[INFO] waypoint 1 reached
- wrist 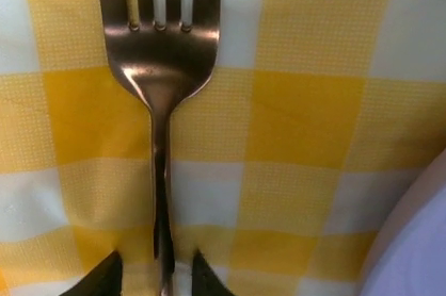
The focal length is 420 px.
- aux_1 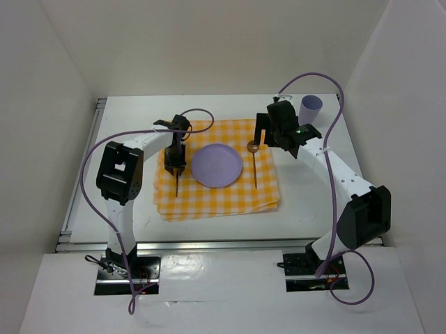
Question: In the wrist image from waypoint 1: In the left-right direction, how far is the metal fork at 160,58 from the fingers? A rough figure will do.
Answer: right: 4 millimeters

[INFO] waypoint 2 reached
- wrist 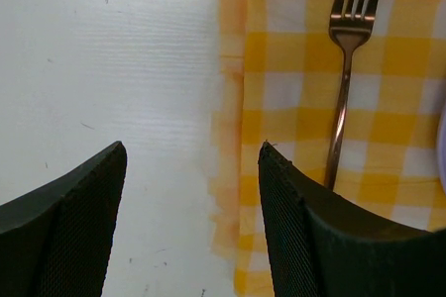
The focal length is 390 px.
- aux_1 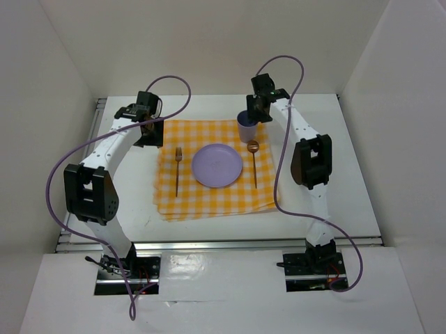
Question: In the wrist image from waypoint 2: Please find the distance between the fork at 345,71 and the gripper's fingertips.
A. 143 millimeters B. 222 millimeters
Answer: A

